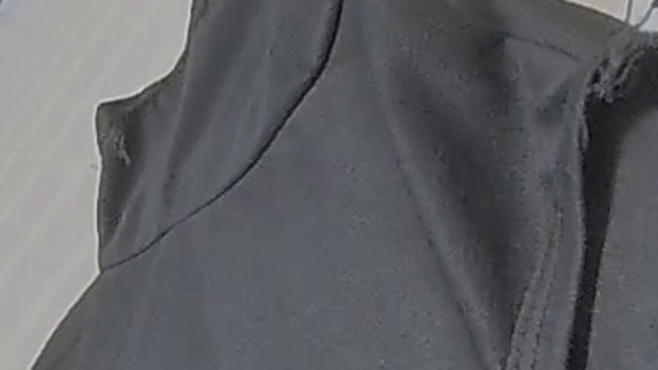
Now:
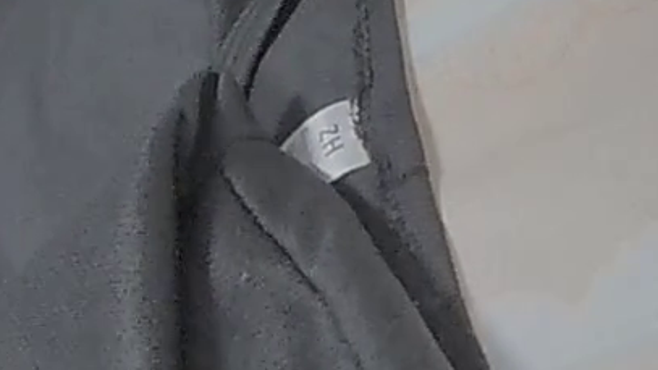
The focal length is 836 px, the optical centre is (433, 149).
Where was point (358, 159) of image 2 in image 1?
out of view
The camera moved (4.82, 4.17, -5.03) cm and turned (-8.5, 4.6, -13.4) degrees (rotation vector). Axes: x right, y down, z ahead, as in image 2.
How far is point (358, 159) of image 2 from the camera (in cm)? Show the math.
In image 1: out of view, so can't triangulate
Estimated depth ≈ 15.7 cm
